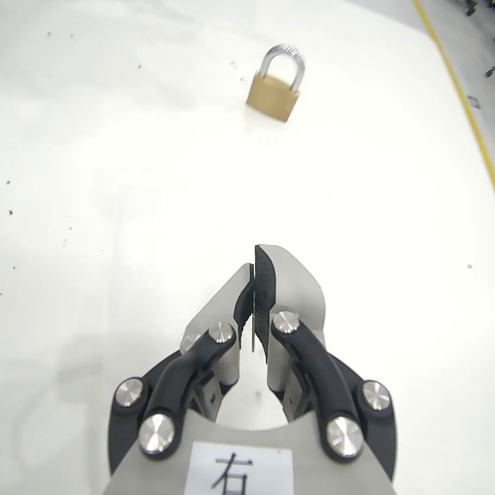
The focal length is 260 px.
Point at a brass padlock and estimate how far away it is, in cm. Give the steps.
Position in the image: (272, 95)
Edges: (258, 70), (298, 88)
Apparent span = √((298 − 258)² + (88 − 70)²) = 44 px
Physical span ≈ 3.9 cm
Distance from the camera = focal length × physical span ÷ apparent span = 260 × 3.9 ÷ 44 = 23.0 cm
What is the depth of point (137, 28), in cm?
24.2
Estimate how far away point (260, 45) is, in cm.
26.5
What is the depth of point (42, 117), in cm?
19.6
